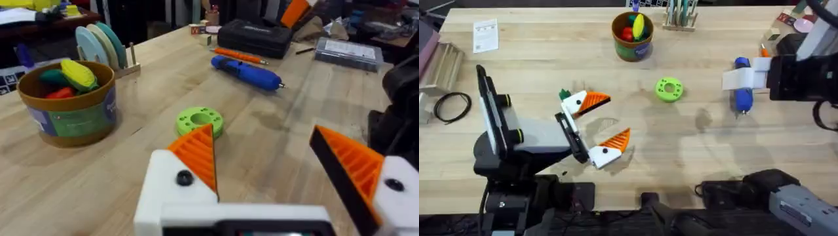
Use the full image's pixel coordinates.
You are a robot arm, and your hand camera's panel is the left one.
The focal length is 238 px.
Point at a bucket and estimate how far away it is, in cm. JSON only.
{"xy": [72, 112], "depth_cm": 35.1}
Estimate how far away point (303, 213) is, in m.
0.10
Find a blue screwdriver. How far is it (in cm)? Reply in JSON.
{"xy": [247, 72], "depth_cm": 59.6}
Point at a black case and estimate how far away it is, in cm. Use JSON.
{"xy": [254, 36], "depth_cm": 76.9}
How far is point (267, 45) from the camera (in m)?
0.75
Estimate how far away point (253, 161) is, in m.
0.40
